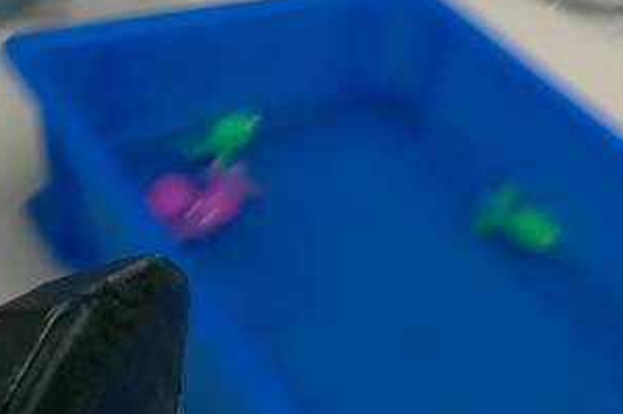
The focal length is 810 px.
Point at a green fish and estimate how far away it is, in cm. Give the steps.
Position in the image: (524, 224)
Opposite edges: (483, 203), (559, 229)
Span in the image = √((559 − 483)² + (229 − 203)²) = 80 px
Actual span ≈ 3.6 cm
Depth = focal length × actual span / span in the image = 810 × 3.6 / 80 = 36.5 cm
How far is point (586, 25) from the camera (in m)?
0.604
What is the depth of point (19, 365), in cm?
6.6
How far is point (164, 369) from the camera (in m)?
0.092
